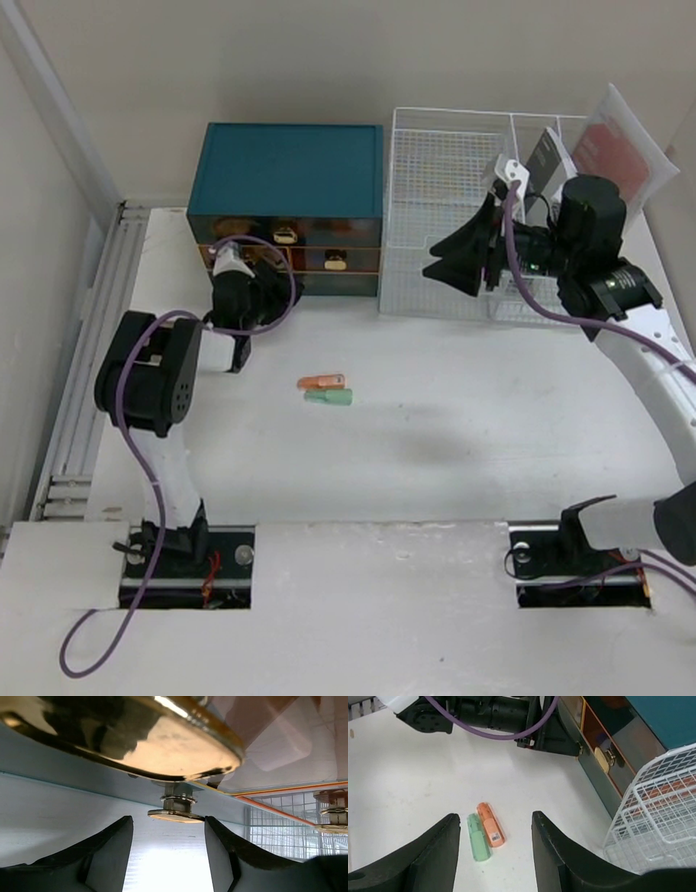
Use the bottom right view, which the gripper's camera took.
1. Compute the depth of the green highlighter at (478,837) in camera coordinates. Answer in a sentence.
Looking through the camera, the green highlighter at (478,837) is about 495 millimeters away.
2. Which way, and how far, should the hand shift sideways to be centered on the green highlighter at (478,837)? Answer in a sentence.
The lateral move that lines the hand up with the green highlighter at (478,837) is 40 millimeters to the left.
